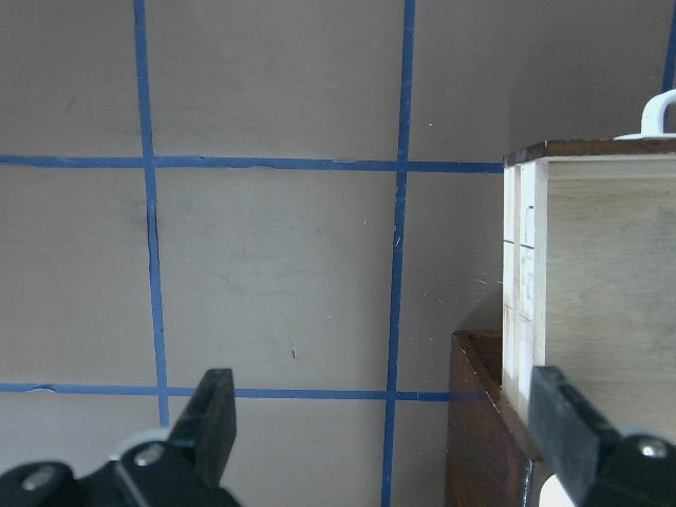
Right or left: which way to slide the gripper toward the white handle at 656,108? Format: JSON
Answer: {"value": "right"}
I'd like to know the vertical offset, gripper frame, from my fingers' line to the white handle at 656,108. Give it in mm. A rough figure will do. Format: JSON Positive means down.
Answer: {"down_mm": -98}
What's the remaining forward stroke to the white handle at 656,108? Give it in mm. A rough figure will do. Format: JSON
Answer: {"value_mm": 198}
